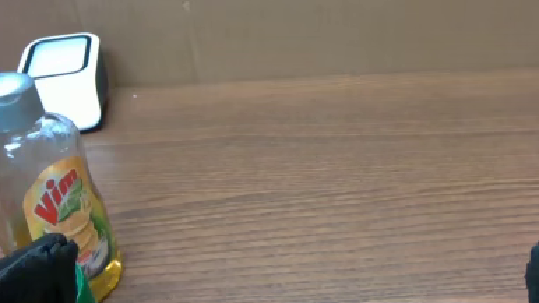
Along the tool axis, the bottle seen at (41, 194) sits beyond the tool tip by 14.2 cm.
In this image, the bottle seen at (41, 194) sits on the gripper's left.
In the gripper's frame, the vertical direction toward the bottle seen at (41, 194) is down.
